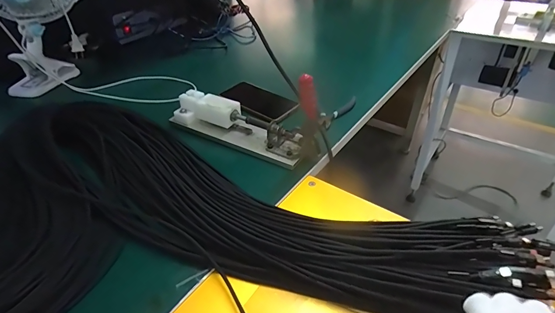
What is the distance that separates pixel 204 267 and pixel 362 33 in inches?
55.14

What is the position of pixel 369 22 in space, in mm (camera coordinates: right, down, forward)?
(405, -593, 1476)

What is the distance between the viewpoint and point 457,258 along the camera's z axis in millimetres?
330

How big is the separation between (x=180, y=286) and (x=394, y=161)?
1.541 metres

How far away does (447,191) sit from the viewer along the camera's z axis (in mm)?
1545

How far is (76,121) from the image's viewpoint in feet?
1.937

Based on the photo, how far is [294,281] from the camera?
35.5 cm

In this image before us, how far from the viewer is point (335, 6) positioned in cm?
151.9

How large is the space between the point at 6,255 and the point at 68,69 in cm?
56.7

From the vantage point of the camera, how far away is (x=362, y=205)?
0.490 metres

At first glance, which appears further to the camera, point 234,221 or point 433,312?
point 234,221

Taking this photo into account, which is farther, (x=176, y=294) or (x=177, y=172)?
(x=177, y=172)

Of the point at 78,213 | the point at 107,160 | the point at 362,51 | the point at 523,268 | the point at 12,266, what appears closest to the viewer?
the point at 523,268

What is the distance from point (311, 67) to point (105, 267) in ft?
5.078

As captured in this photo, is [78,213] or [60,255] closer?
[60,255]

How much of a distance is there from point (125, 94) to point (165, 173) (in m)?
0.371

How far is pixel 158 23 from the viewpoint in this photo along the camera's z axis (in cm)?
95.8

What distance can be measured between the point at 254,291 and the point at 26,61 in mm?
734

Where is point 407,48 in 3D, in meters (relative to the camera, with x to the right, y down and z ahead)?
(0.596, -0.494, 1.529)

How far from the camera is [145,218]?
1.329 feet

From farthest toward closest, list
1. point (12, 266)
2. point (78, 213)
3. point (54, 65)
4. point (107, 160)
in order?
point (54, 65) > point (107, 160) > point (78, 213) > point (12, 266)

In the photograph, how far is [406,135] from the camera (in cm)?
169.5

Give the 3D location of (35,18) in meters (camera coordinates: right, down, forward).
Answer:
(-0.520, -0.296, 0.718)
